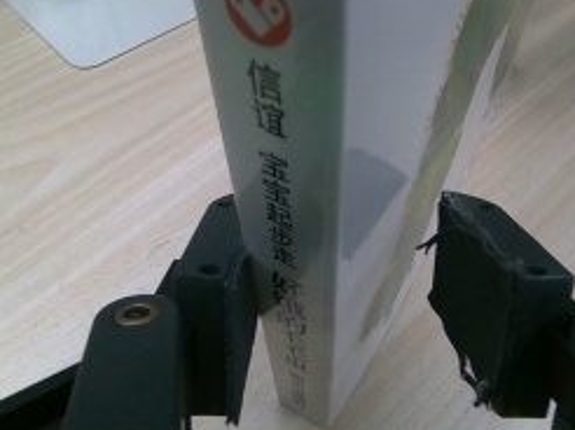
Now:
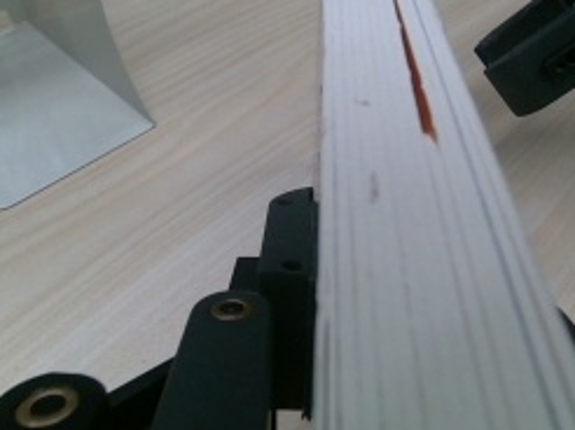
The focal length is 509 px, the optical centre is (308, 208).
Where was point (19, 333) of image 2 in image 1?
[116, 170]
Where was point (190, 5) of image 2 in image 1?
out of view
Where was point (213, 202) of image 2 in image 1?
hidden
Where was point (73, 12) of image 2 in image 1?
out of view
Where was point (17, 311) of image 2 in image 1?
[112, 153]
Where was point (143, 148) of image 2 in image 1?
hidden
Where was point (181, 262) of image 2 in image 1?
hidden
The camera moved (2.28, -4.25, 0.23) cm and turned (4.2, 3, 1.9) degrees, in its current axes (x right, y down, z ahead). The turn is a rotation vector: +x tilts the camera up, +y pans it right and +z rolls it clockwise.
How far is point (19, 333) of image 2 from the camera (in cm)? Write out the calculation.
Match in image 1: (116, 170)
Lens distortion: small
Corrected for the turn = (116, 170) rotated by (-4.2, -3, -1.9) degrees = (85, 214)
Disparity in y = 214 - 333 = -119 px
Pixels from centre = 214 - 208 = 6 px
Depth = (focal length · move down - pixels from centre · move ahead) / disparity = (509 · (-4.25) - 6 · 0.23) / (-119) = (-2163.25 - 1.38) / (-119) = -2164.63 / (-119) = 18.2 cm
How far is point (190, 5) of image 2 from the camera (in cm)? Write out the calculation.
Match in image 1: out of view, so can't triangulate
Depth ≈ 33.4 cm
